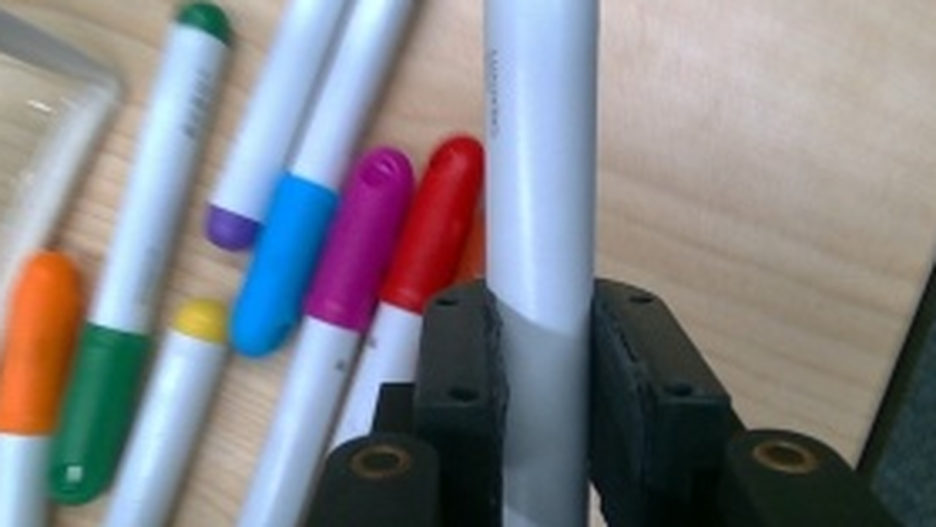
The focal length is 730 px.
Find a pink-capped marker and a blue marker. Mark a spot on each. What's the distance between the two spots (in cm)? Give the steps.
Pink-capped marker: at (340, 300), depth ≈ 18.4 cm
Blue marker: at (374, 35), depth ≈ 18.9 cm
Gap in the image plane ≈ 6.9 cm
Depth gap = 18.9 − 18.4 = 0.5 cm
Straight-line distance = √(gap in the image plane² + depth gap²) = √(6.9² + 0.5²) = 6.9 cm
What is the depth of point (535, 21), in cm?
9.0
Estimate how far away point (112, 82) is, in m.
0.201
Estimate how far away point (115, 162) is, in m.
0.203
